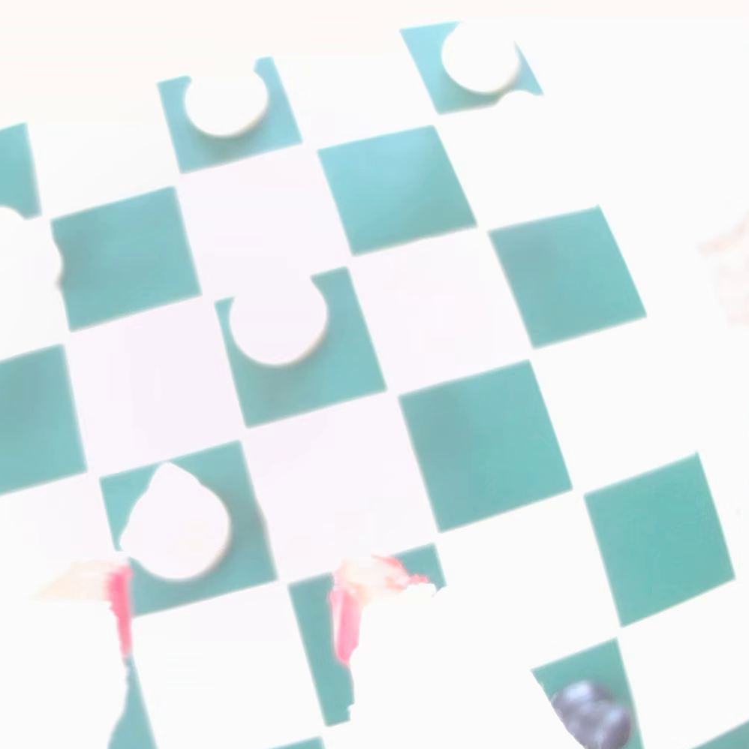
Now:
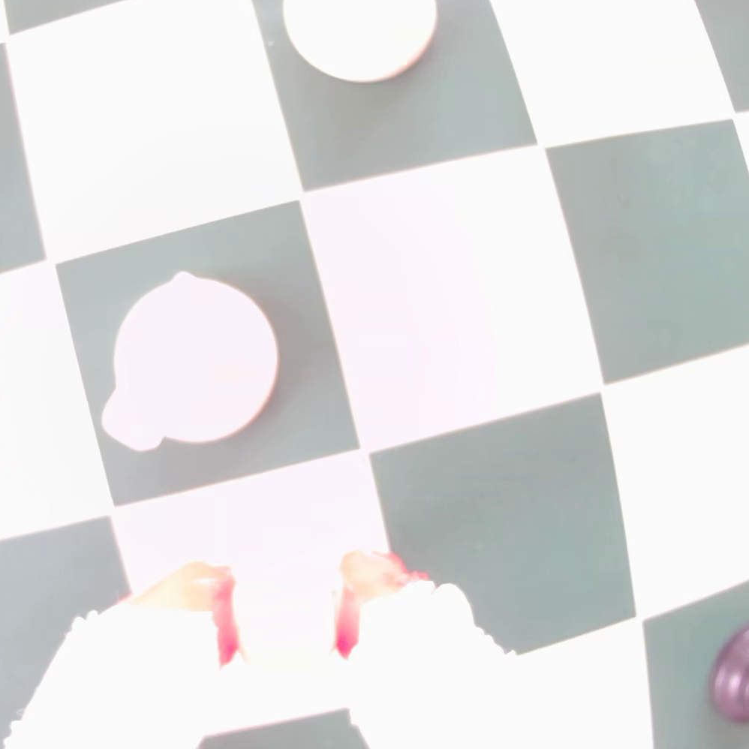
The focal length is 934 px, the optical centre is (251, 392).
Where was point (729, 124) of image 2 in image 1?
[526, 363]
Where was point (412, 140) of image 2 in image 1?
[309, 397]
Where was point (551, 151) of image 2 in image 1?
[401, 396]
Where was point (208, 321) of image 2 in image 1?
[186, 504]
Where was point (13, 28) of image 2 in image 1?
[71, 328]
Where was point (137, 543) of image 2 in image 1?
[144, 643]
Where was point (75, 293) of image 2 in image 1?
[107, 492]
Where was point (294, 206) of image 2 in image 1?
[237, 442]
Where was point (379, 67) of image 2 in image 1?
[288, 353]
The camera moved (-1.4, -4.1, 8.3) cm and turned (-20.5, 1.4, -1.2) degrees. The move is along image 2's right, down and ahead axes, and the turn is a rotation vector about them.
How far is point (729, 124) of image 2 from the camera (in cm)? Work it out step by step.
In image 1: (526, 363)
Lens distortion: too large to triangulate
Depth by eye ≈ 12.9 cm
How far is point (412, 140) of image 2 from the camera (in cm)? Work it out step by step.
In image 1: (309, 397)
Lens distortion: too large to triangulate
Depth by eye ≈ 13.1 cm
